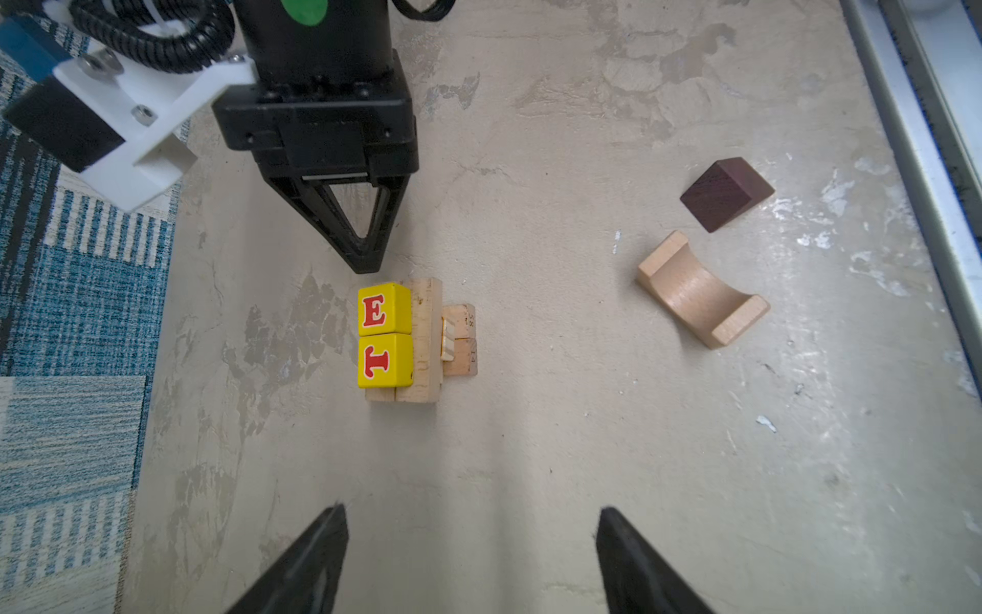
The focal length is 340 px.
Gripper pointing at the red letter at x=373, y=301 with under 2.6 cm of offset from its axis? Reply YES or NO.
NO

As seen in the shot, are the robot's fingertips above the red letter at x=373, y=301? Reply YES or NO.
NO

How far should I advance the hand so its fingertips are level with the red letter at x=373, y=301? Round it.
13 cm

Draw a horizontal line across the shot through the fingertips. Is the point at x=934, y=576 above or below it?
below

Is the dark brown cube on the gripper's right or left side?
right

